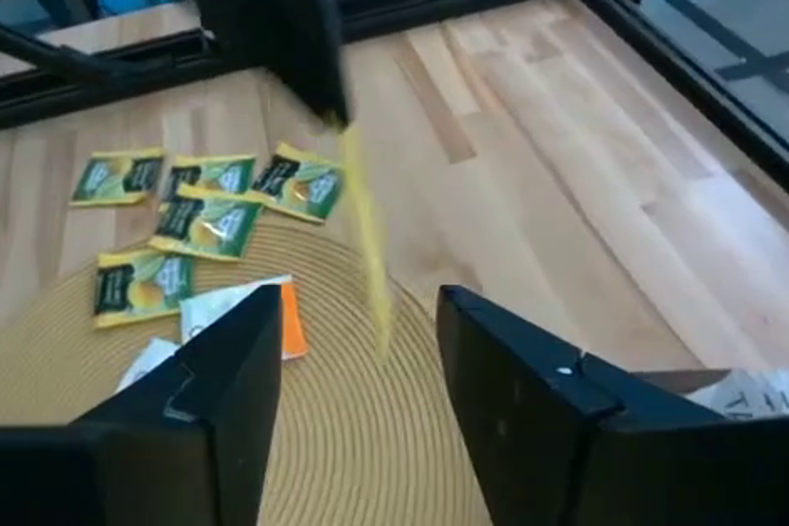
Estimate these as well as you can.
1. Q: lateral offset of the yellow tea sachet seen at 144,277 from the end effector's fingertips.
Left 13.9 centimetres.
2. What is the remaining forward travel for the fingers to reach the yellow tea sachet seen at 144,277?
Around 26.6 centimetres.
